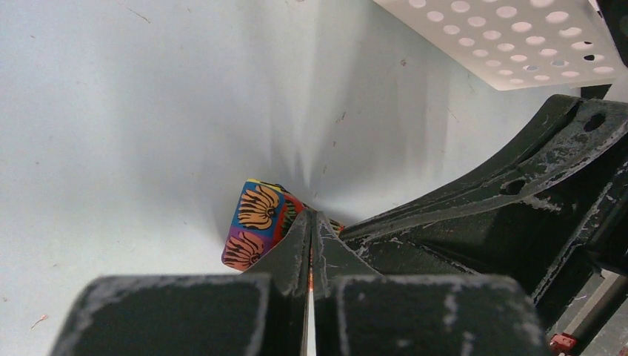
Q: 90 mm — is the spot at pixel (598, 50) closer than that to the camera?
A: Nope.
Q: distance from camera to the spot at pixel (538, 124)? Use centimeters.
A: 13.8 cm.
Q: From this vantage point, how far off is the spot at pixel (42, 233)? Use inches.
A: 4.5 in.
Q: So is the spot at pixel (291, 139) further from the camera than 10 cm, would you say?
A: Yep.
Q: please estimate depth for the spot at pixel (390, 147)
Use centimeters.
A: 19.6 cm.
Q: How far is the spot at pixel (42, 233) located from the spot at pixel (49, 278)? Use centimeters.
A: 1.7 cm.
